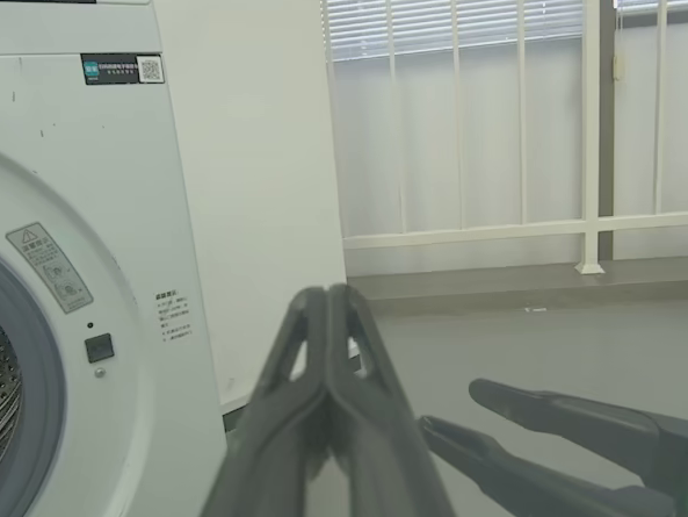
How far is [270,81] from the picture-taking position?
1.227 metres

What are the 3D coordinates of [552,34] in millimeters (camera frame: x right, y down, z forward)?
(651, -702, 1774)

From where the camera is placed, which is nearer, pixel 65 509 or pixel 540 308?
pixel 65 509

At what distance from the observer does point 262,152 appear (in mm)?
1239

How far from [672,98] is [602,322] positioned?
754 millimetres

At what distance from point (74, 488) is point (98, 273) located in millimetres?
194

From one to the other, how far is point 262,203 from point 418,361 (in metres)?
0.603

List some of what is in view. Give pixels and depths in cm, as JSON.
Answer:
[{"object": "white railing", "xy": [601, 94], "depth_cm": 176.6}]

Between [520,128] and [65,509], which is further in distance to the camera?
[520,128]

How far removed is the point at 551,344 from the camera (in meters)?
1.547

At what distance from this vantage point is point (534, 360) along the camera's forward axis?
1.456m

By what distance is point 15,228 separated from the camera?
17.83 inches

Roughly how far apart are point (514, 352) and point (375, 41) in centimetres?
108.8

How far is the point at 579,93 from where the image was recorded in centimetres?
180.6

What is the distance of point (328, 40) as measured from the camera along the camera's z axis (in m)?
1.890

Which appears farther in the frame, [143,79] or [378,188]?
[378,188]

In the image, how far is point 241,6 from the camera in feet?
3.807

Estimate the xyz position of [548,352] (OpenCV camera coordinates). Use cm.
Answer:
(54.0, 25.0, 150.6)
